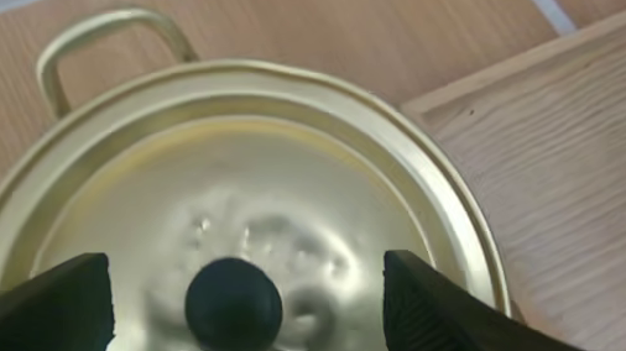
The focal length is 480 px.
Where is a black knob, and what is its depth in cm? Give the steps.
Location: (234, 309)
Edge pixels: (194, 335), (274, 283)
Size in the image = sqrt((274 - 194)^2 + (335 - 283)^2) = 95 px
Actual size: about 2.5 cm
Depth = focal length * actual size / size in the image = 480 * 2.5 / 95 = 12.6 cm
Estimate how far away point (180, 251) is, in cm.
15.2
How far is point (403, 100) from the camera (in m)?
0.26
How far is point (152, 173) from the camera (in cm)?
16.7
